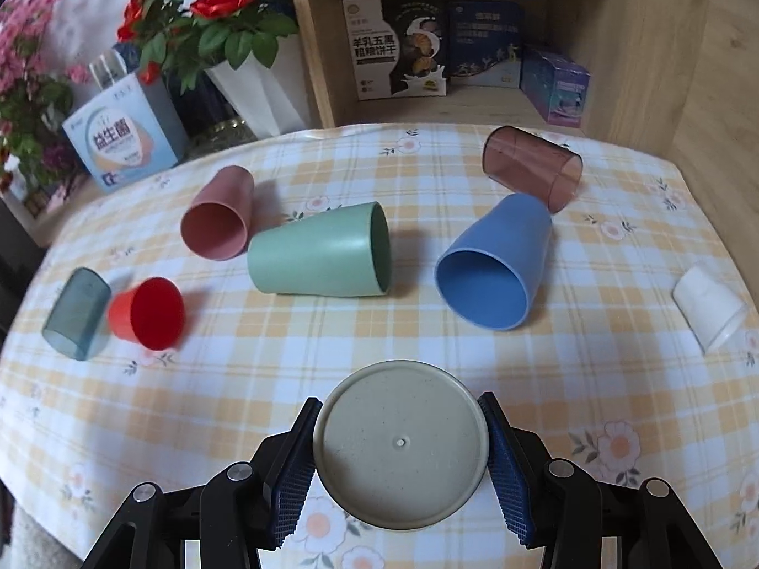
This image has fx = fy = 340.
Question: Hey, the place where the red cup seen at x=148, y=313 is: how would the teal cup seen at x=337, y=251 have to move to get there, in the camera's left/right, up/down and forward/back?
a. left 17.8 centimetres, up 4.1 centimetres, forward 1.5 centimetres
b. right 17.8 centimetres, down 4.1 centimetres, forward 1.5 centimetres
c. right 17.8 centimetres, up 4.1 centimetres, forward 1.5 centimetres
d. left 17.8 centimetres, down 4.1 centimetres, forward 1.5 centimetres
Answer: d. left 17.8 centimetres, down 4.1 centimetres, forward 1.5 centimetres

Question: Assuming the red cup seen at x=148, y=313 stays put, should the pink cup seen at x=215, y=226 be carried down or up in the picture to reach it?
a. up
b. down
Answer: b. down

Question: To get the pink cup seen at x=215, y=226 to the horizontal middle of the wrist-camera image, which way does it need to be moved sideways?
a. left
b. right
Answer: b. right

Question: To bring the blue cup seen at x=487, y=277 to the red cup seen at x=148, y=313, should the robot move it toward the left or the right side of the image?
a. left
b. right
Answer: a. left

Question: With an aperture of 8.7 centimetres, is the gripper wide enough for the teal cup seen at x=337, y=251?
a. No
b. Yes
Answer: b. Yes

